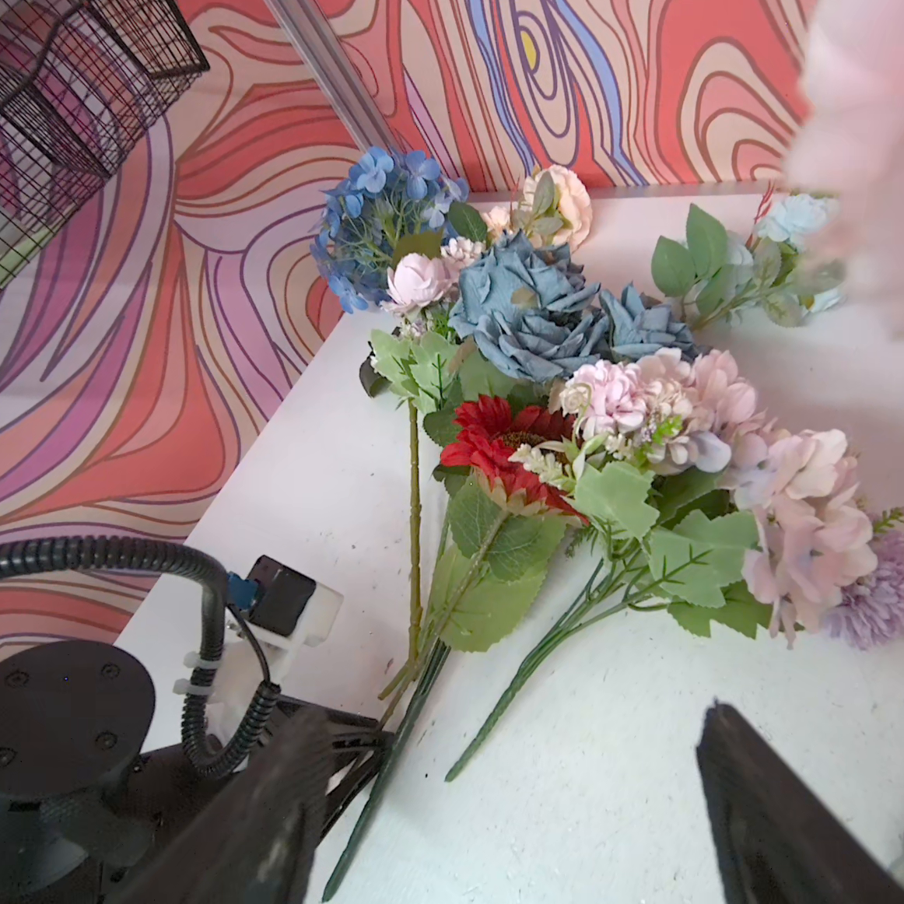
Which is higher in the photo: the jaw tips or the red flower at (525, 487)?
the red flower at (525, 487)
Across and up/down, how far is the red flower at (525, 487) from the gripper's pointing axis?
right 9 millimetres / down 53 millimetres
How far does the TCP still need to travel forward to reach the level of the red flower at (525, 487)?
163 millimetres
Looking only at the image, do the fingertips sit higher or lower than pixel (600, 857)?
higher
